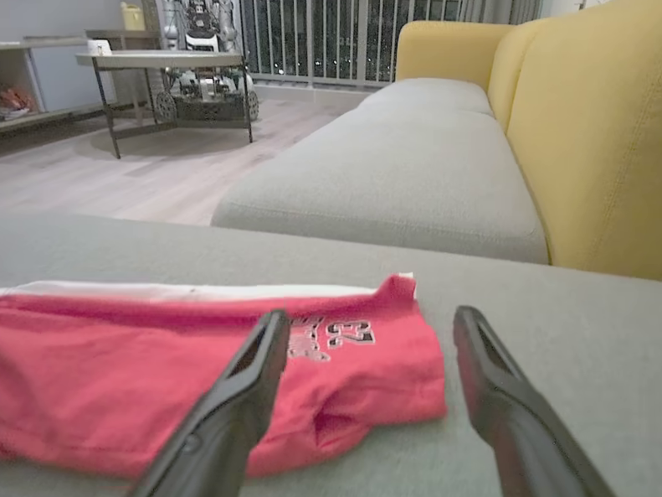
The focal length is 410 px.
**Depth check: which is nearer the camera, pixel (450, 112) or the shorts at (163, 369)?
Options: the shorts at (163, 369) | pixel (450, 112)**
the shorts at (163, 369)

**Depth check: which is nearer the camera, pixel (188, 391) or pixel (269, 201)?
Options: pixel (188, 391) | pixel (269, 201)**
pixel (188, 391)

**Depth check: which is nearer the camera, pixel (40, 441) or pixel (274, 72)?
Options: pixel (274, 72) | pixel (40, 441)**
pixel (40, 441)

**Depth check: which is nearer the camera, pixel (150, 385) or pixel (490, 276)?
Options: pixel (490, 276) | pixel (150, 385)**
pixel (150, 385)

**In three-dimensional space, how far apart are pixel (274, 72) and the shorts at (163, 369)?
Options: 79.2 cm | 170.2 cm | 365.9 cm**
365.9 cm

